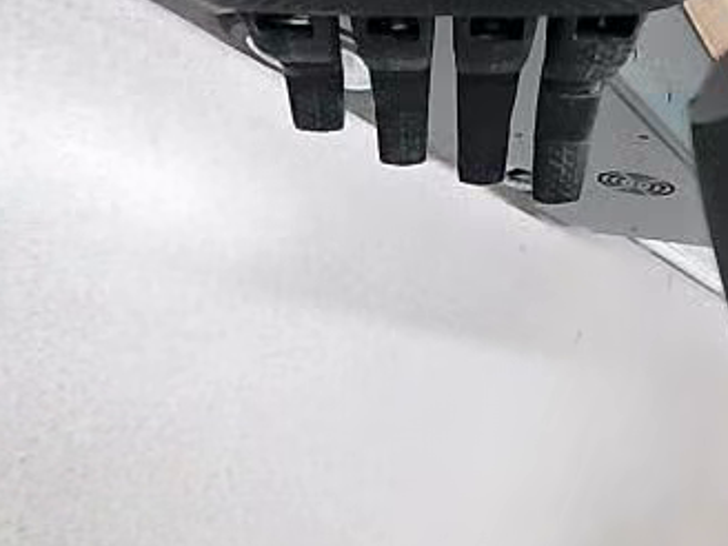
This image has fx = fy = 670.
(1) Quick check: how far is point <103, 76> from point <460, 32>?
Options: 109 centimeters | 58 centimeters
Solution: 58 centimeters
(2) Quick check: how far is point <251, 156> from point <300, 105>?
Options: 113 centimeters | 61 centimeters | 392 centimeters | 211 centimeters
Solution: 61 centimeters
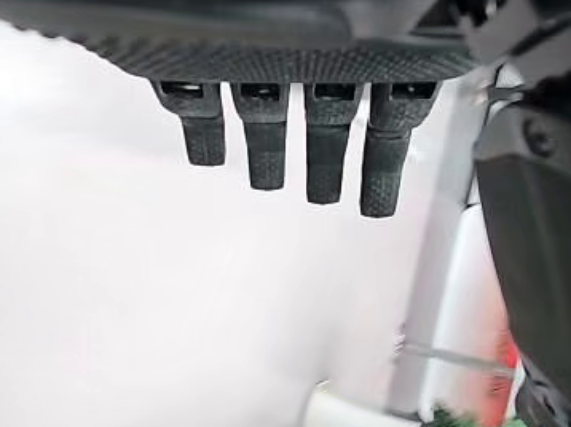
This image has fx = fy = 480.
(3) Quick check: how far is point <552, 341> from point <72, 330>?
Options: 54 centimeters | 87 centimeters | 34 centimeters
Solution: 87 centimeters
(4) Quick check: how far is point <219, 131> from point <112, 219>?
Options: 77 centimeters | 40 centimeters
Solution: 77 centimeters
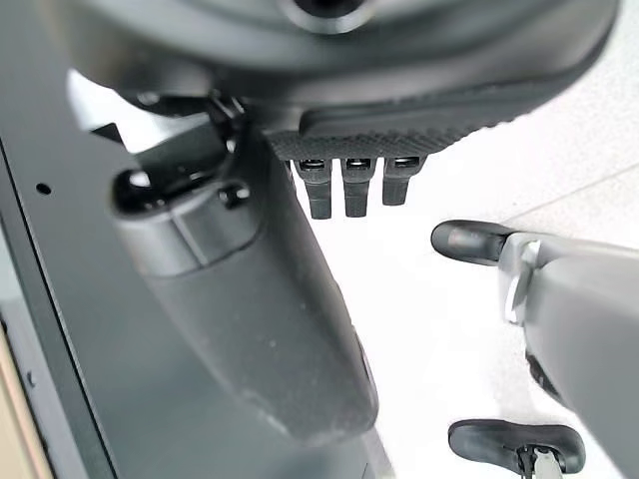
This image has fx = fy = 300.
(5) Quick check: how far is point <79, 431> from point <460, 176>?
Options: 55 centimeters | 31 centimeters | 98 centimeters
Solution: 55 centimeters
(6) Quick check: how far is point <340, 338> from point <598, 253>?
Options: 22 centimeters | 7 centimeters | 39 centimeters | 12 centimeters
Solution: 22 centimeters
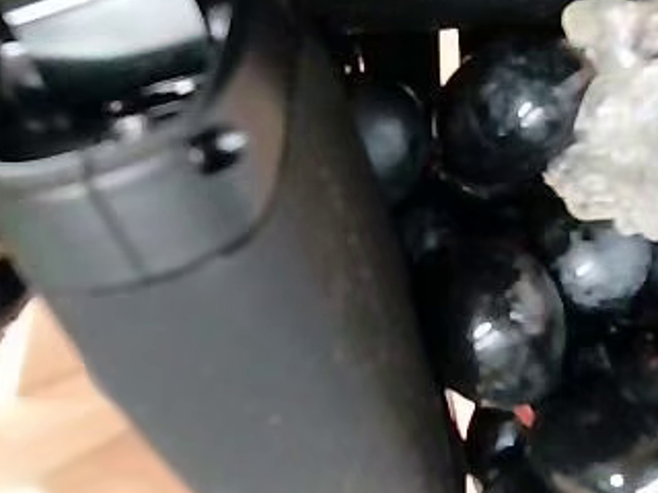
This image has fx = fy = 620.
(7) Quick check: how far is point <644, 179> from point <461, 327>? Round it.
Solution: 3 centimeters
(8) Quick check: how far is point <615, 292> from point <510, 60>?
Options: 2 centimeters | 6 centimeters | 3 centimeters
Solution: 3 centimeters
